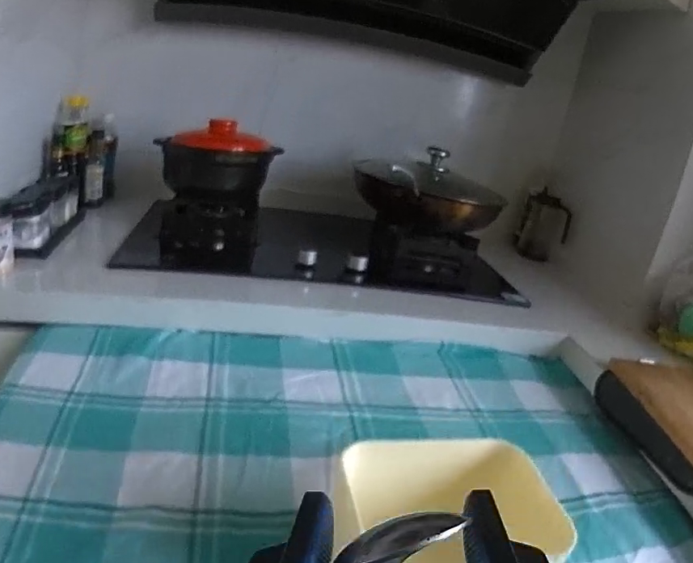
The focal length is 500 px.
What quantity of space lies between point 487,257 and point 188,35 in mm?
896

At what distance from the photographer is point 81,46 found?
3.239ft

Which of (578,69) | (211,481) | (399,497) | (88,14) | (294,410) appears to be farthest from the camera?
(578,69)

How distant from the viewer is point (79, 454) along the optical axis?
0.45 meters

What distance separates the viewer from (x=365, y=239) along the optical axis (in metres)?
1.08

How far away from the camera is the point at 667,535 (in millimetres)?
455

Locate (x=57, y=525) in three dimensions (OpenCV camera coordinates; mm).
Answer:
(-271, 203, 359)

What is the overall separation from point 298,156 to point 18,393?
0.86 m

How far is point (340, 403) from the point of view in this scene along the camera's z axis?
611 mm

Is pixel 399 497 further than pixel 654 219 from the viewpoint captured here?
No

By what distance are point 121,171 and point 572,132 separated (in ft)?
3.78

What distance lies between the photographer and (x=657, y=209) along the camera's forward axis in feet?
2.93

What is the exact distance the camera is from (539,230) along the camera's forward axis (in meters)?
1.24

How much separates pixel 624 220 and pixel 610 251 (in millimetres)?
83

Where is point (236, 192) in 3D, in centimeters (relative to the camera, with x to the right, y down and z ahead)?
(-20.4, -16.9, 90.9)

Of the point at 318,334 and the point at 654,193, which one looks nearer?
the point at 318,334

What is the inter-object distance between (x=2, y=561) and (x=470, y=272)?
36.47 inches

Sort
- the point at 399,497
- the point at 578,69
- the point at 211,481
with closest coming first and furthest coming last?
1. the point at 399,497
2. the point at 211,481
3. the point at 578,69

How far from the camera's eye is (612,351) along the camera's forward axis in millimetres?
785

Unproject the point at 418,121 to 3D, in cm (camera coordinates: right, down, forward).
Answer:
(17.2, -41.0, 121.4)

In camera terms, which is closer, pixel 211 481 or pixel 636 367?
pixel 211 481

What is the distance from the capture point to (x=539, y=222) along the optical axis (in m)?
1.23

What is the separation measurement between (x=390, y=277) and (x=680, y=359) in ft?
1.96
